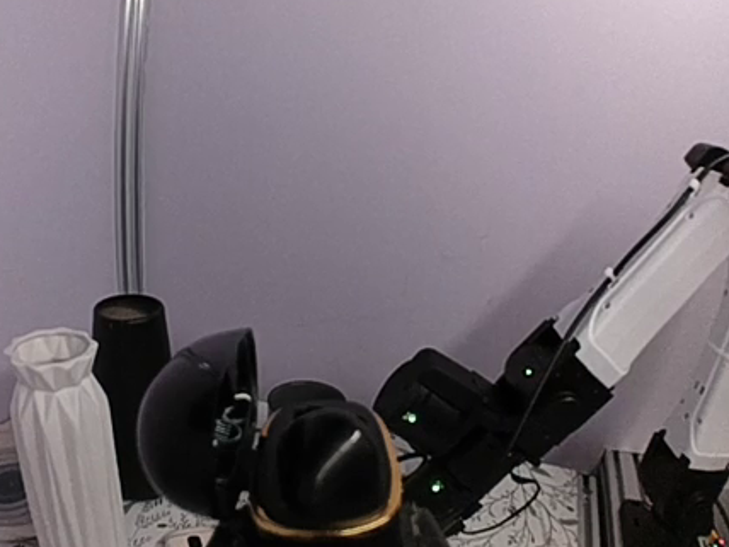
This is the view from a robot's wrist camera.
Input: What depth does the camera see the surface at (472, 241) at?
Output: 70.8 cm
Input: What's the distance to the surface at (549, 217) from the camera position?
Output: 67.4 cm
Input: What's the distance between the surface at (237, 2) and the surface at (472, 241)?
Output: 43.9 cm
